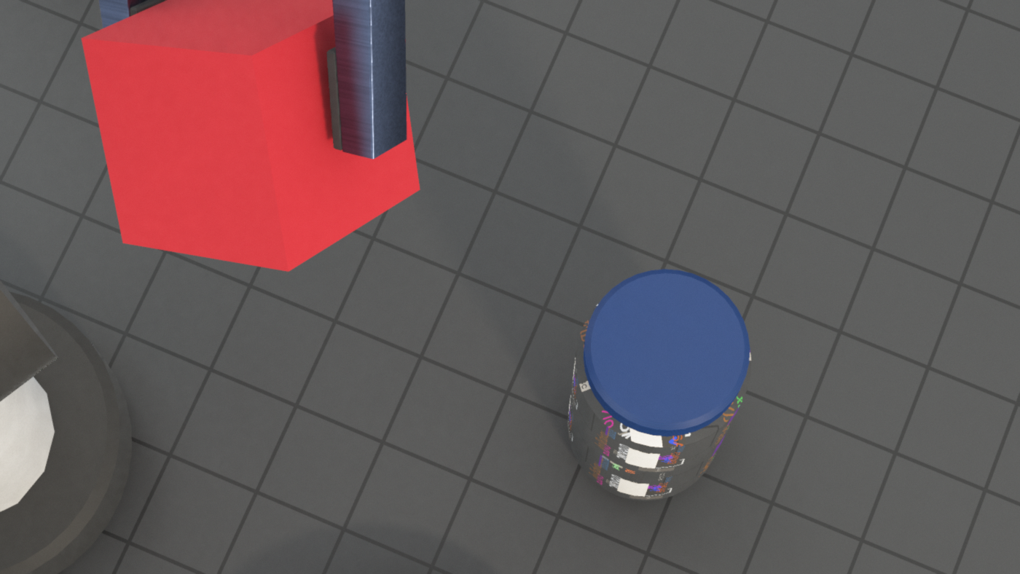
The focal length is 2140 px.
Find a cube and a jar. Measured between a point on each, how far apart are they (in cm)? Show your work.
Cube: pixel (233, 132), depth ~ 47.6 cm
Jar: pixel (656, 383), depth ~ 70.8 cm
Gap across the image ~ 12.9 cm
Depth gap = 70.8 - 47.6 = 23.2 cm
Total distance = sqrt(gap across the image**2 + depth gap**2) = sqrt(12.9**2 + 23.2**2) = 26.5 cm
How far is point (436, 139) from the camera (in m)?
0.875
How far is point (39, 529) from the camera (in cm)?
79.8
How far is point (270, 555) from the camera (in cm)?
83.1
